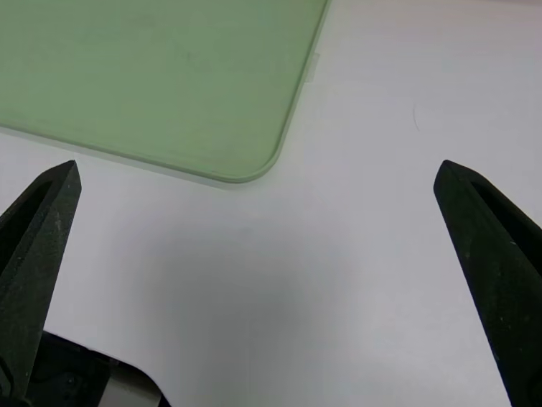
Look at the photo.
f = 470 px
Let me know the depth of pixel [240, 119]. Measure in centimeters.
37.4 cm

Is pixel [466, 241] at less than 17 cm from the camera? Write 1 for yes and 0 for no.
1

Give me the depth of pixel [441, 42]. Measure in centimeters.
39.6 cm

